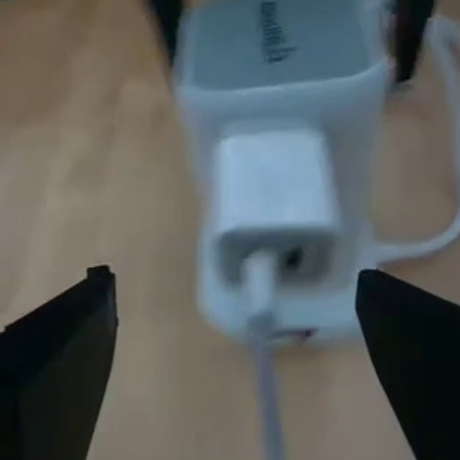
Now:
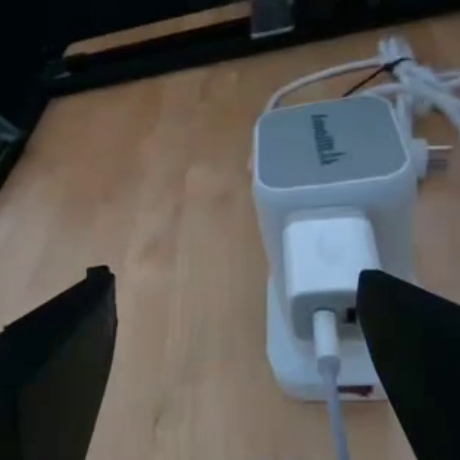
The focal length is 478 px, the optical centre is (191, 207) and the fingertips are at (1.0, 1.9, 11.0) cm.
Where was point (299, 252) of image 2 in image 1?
[235, 174]
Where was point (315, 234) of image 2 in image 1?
[255, 152]
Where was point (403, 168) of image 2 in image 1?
[369, 69]
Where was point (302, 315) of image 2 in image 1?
[233, 256]
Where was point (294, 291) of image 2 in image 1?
[227, 224]
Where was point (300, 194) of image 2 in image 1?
[239, 100]
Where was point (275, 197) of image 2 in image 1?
[208, 103]
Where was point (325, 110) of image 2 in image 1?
out of view
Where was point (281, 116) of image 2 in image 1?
[223, 3]
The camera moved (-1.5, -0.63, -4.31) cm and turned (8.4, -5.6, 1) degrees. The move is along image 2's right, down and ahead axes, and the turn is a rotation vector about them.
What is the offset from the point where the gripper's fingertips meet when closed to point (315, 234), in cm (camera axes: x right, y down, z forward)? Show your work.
Same point in image 1: (255, 152)
Lens distortion: small
With the camera's turn undone = (255, 152) rotated by (-8.4, 5.6, -1) degrees = (302, 220)
Parallax in y = 220 - 234 = -14 px
Pixels from centre = 220 - 207 = 13 px
Depth = (focal length * move down - pixels from centre * move ahead) / parallax = (478 * (-0.63) - 13 * (-4.31)) / (-14) = (-301.14 - (-56.03)) / (-14) = -245.11 / (-14) = 17.5 cm
Right of the camera = (x - centre x) * depth / focal length = (315 - 191) * 17.5 / 478 = 4.5 cm
Down from the camera = (y - centre y) * depth / focal length = (234 - 207) * 17.5 / 478 = 1.0 cm
From the fingertips = (right, down, depth) - fingertips = (4.5, 1.0, 17.5) - (1.0, 1.9, 11.0) = (3.5, -0.9, 6.5) cm
Between the fingers? no
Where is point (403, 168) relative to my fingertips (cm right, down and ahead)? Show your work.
Same point in image 1: (369, 69)
Lens distortion: small
With the camera's turn undone = (369, 69) rotated by (-8.4, 5.6, -1) degrees = (416, 135)
Parallax in y = 135 - 168 = -33 px
Pixels from centre = 135 - 207 = -72 px
Depth = (focal length * move down - pixels from centre * move ahead) / parallax = (478 * (-0.63) - (-72) * (-4.31)) / (-33) = (-301.14 - 310.32) / (-33) = -611.46 / (-33) = 18.5 cm
Right of the camera = (x - centre x) * depth / focal length = (403 - 191) * 18.5 / 478 = 8.2 cm
Down from the camera = (y - centre y) * depth / focal length = (168 - 207) * 18.5 / 478 = -1.5 cm
From the fingertips = (right, down, depth) - fingertips = (8.2, -1.5, 18.5) - (1.0, 1.9, 11.0) = (7.2, -3.4, 7.5) cm
Between the fingers? no
